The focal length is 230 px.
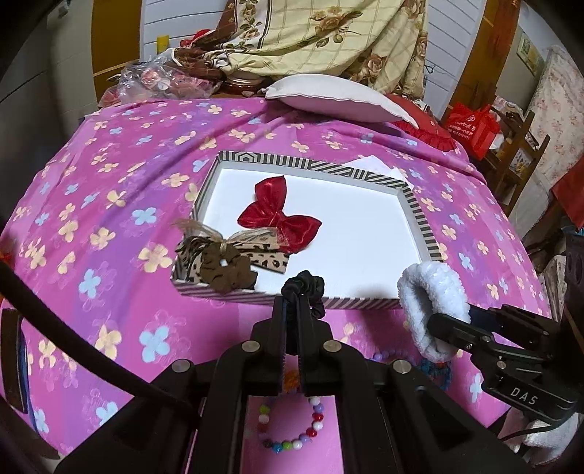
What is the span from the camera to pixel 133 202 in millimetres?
278

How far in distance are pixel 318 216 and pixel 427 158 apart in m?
0.478

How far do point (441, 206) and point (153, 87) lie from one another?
1.031 m

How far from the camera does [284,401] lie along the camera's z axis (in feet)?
0.575

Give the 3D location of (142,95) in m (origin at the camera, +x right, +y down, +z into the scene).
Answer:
(-0.519, -0.517, 0.513)

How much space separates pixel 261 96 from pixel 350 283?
720 mm

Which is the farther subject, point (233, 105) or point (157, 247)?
point (233, 105)

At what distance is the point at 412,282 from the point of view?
15.1 centimetres

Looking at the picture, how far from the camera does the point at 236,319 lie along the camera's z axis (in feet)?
0.715

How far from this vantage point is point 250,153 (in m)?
0.329

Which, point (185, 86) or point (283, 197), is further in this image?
point (185, 86)

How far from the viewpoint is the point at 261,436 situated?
15.0cm

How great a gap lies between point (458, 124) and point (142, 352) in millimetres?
1613

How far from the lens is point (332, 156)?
17.21 inches

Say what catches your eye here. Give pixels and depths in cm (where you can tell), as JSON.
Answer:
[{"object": "colourful bead bracelet", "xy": [292, 434]}, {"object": "brown scrunchie", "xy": [226, 269], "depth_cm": 19.3}, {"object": "striped-rim box", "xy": [416, 204], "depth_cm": 33.4}, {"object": "white pillow", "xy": [339, 97], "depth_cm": 44.1}, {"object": "black scrunchie", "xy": [302, 284], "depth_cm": 13.7}, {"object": "red bow", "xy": [279, 215], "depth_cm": 28.0}]

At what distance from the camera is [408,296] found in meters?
0.154

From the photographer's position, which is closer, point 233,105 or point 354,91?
point 354,91

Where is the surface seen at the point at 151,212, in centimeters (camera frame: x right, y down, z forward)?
(-20.4, -4.7, 27.7)
